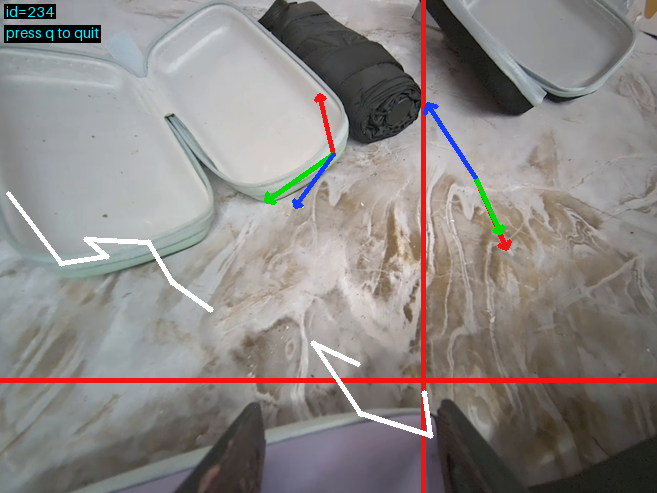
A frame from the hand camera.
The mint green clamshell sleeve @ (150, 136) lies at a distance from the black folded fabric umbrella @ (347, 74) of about 13.7 cm.
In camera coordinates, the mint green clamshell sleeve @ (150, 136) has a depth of 20.1 cm.
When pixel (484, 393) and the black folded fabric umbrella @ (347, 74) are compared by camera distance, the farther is the black folded fabric umbrella @ (347, 74).
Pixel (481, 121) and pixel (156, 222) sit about 25.3 cm from each other.
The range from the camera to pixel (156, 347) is 14.0 cm.
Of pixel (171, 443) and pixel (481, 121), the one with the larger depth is pixel (481, 121).
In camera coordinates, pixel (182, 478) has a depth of 10.1 cm.
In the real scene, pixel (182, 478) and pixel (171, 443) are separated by 2.5 cm, point to point.
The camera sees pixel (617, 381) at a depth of 13.9 cm.
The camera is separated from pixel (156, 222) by 16.4 cm.
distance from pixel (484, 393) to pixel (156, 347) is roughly 16.0 cm
